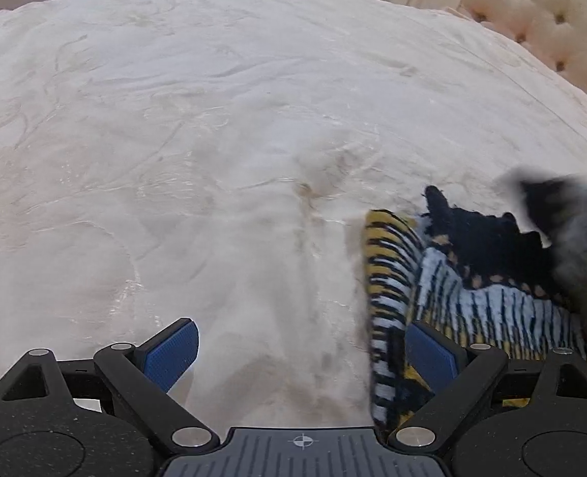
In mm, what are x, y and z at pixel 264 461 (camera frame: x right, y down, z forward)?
(-5, 37, 55)

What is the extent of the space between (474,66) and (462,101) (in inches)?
11.76

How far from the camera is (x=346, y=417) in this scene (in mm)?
168

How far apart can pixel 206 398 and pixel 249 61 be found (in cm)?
32.9

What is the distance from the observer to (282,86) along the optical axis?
0.349 m

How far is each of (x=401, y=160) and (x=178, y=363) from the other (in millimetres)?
273

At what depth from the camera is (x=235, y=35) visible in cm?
40.1

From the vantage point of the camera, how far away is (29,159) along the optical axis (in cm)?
19.9

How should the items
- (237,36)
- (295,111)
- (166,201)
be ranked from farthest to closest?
(237,36), (295,111), (166,201)

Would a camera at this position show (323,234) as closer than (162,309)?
No

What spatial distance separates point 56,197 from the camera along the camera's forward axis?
7.47 inches

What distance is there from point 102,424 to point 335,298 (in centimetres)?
16.4

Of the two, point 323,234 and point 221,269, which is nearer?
point 221,269

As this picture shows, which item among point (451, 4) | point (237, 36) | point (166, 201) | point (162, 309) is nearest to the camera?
point (162, 309)

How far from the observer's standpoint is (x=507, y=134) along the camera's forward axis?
49.3cm

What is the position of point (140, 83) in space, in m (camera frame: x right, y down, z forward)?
(-0.127, -0.129, 0.282)

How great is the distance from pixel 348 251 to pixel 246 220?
66 mm

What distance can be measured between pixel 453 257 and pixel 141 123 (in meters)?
0.239

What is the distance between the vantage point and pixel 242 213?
0.227 meters

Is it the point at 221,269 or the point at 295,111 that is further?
the point at 295,111

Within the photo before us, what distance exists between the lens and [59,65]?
0.863 feet

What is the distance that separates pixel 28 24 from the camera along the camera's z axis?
0.959 feet

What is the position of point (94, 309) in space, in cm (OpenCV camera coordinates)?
(-9.3, 3.3, 16.0)
